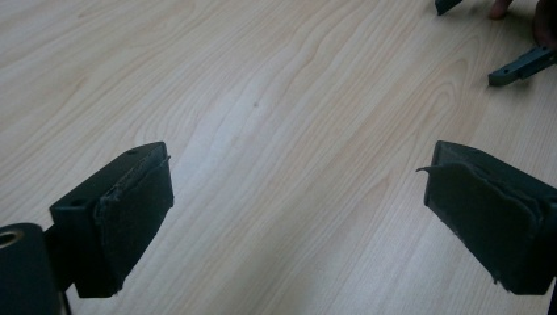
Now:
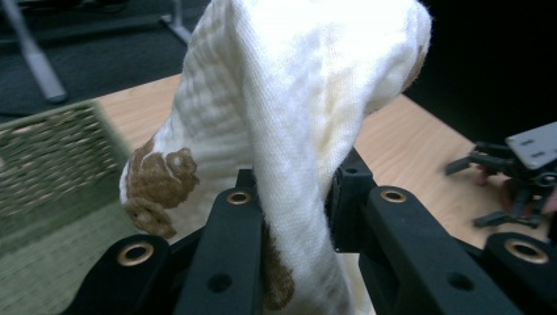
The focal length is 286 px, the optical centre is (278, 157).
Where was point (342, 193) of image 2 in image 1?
moved
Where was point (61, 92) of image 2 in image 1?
out of view
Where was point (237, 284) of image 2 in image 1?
on the gripper
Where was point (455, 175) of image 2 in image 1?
[452, 11]
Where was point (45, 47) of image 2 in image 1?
out of view
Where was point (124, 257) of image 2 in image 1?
on the gripper
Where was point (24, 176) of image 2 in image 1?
out of view
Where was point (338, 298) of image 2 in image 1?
out of view
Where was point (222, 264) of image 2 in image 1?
on the gripper
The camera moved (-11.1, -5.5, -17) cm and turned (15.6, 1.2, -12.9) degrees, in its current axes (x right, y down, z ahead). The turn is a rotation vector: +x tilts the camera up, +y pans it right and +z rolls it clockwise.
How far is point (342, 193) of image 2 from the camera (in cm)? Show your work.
Match in image 1: it moved, so can't triangulate
Estimated depth ≈ 8.4 cm
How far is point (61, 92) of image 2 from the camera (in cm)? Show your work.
Match in image 1: out of view, so can't triangulate
Estimated depth ≈ 125.1 cm
